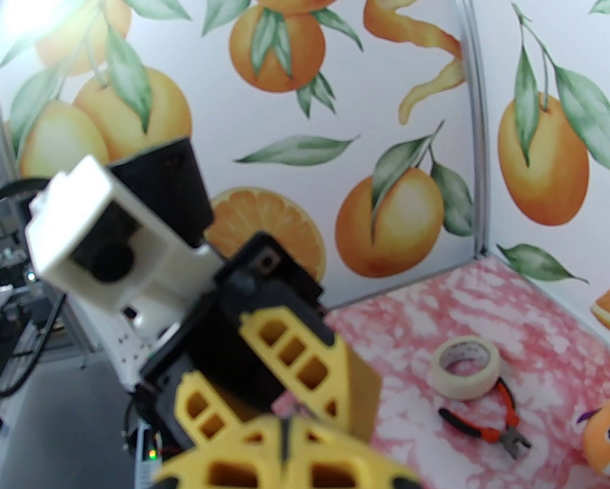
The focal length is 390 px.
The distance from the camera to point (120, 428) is 22.5 inches.
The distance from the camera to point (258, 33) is 25.0 inches.
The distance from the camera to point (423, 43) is 28.0 inches.
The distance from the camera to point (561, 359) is 20.8 inches.
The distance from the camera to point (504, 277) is 30.6 inches.
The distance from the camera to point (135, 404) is 19.1 inches.
